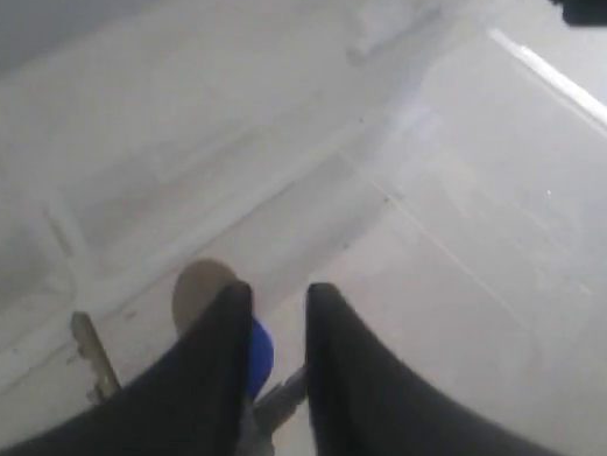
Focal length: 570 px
The z-distance from the camera to the point at 542,282 is 11.9 in.
The photo places the point at 297,297 at a depth of 11.4 in.
In this image, the depth of the point at 567,335 is roughly 11.4 in.
The camera's distance to the point at 423,257 comes out to 11.9 in.
